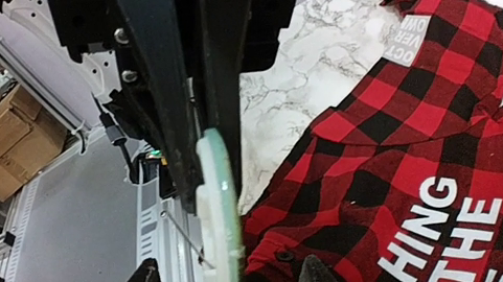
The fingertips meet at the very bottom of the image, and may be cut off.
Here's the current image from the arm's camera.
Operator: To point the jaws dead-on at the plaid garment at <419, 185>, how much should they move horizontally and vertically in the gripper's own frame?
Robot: Right by 176 millimetres / down by 111 millimetres.
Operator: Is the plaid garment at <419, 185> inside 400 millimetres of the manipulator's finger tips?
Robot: Yes.
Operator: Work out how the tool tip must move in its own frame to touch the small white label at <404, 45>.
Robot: Right by 224 millimetres / down by 32 millimetres / forward by 330 millimetres.
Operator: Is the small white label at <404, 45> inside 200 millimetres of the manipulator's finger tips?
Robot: No.
